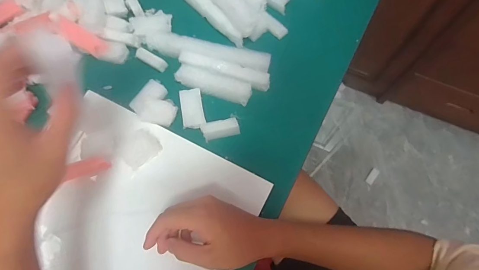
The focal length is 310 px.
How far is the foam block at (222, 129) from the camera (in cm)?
42.6
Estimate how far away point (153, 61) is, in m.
0.456
